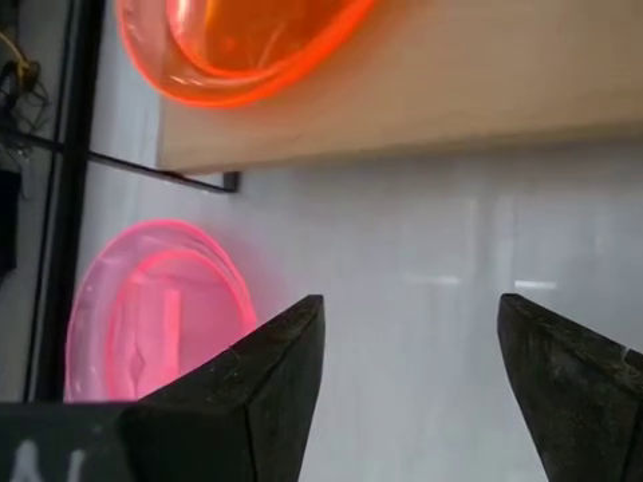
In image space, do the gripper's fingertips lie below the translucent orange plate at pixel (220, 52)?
yes
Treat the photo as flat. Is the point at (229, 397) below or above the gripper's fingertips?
below
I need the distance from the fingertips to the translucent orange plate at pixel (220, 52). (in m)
approximately 0.152 m
